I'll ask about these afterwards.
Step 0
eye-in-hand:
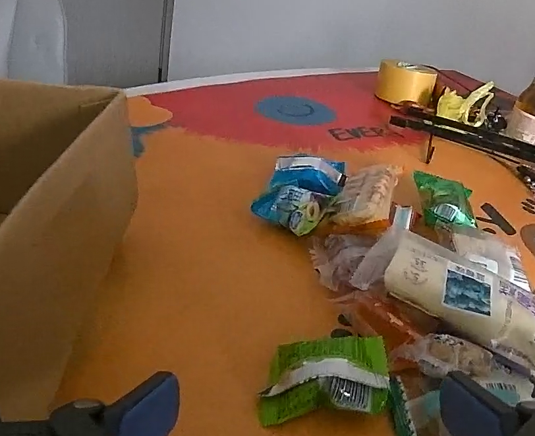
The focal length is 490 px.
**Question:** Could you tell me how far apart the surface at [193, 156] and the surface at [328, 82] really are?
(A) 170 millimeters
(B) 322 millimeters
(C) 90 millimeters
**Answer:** B

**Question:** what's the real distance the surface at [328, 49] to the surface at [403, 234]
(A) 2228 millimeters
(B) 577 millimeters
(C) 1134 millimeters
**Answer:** C

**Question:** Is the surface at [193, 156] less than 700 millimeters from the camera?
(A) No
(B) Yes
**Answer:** B

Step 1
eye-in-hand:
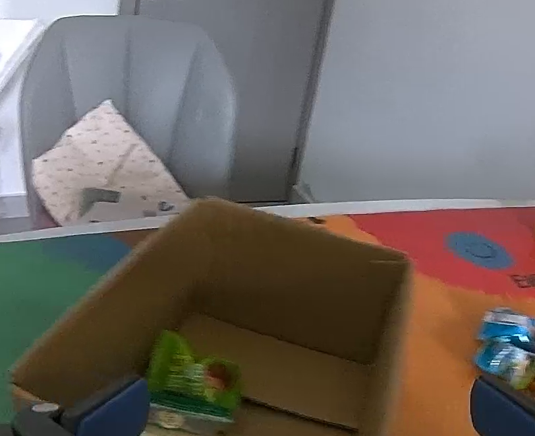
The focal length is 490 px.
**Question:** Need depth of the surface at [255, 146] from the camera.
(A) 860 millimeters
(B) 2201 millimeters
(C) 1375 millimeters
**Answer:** B

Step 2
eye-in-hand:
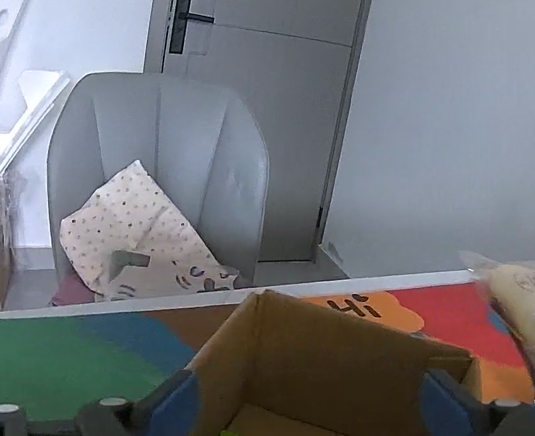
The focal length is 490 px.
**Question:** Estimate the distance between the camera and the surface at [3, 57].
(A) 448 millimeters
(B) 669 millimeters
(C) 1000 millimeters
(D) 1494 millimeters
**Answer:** D

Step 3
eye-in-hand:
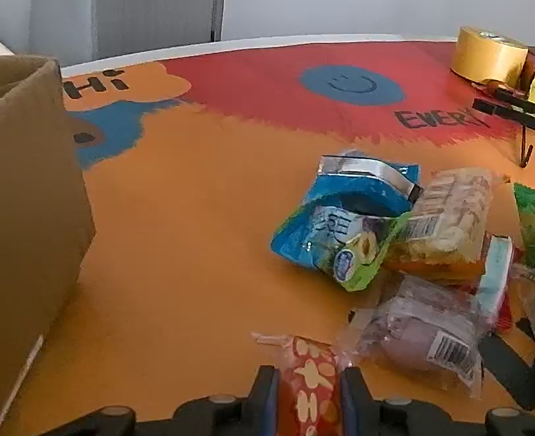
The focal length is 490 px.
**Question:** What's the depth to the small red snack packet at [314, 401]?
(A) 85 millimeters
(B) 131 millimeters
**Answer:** B

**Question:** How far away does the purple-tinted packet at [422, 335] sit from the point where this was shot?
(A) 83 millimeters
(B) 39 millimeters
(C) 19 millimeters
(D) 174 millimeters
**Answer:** D

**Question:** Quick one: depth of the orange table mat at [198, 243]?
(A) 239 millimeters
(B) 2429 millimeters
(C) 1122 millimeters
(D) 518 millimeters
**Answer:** A

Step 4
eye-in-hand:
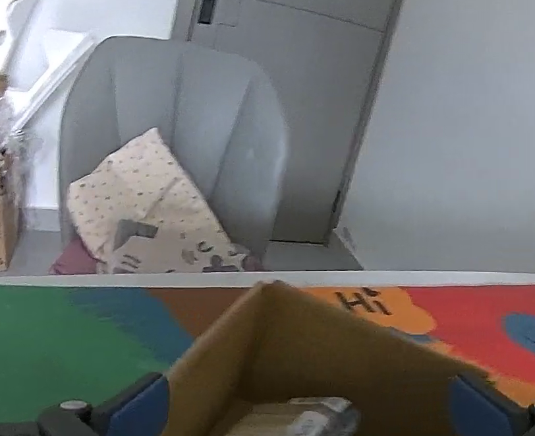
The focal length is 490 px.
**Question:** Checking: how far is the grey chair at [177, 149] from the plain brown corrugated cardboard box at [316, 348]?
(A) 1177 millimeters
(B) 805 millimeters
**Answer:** B

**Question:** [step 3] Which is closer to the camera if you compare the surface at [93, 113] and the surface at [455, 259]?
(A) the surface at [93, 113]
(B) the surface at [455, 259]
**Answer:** B

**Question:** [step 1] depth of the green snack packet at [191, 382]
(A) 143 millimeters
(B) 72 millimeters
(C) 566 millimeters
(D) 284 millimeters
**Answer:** D

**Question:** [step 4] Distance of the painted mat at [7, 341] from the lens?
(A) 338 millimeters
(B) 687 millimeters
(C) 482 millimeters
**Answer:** A

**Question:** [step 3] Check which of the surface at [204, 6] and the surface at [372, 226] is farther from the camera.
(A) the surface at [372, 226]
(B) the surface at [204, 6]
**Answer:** B

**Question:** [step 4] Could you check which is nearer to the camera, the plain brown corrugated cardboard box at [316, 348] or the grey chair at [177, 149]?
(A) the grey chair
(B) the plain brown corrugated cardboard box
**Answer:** B

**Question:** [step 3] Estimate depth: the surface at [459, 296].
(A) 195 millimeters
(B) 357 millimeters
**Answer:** A

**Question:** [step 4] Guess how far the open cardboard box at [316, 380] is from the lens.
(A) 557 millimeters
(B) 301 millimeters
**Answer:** B

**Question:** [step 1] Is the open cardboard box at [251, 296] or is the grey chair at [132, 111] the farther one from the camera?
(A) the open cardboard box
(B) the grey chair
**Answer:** B

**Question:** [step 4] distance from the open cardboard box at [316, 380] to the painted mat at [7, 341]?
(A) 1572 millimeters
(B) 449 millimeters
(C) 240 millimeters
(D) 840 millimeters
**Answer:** C

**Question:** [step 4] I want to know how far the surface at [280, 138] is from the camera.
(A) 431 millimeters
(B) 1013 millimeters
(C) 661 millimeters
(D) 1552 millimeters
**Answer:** B

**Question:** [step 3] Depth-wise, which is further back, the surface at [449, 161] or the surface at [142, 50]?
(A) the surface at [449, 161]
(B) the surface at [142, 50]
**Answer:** B

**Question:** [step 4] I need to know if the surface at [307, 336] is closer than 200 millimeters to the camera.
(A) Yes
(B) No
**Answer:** B

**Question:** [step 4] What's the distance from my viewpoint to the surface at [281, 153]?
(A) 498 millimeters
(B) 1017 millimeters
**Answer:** B

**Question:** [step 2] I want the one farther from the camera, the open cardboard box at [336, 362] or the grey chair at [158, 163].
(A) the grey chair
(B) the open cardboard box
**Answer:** A

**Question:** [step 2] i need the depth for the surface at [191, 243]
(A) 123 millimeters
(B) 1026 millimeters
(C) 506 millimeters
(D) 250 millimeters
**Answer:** B

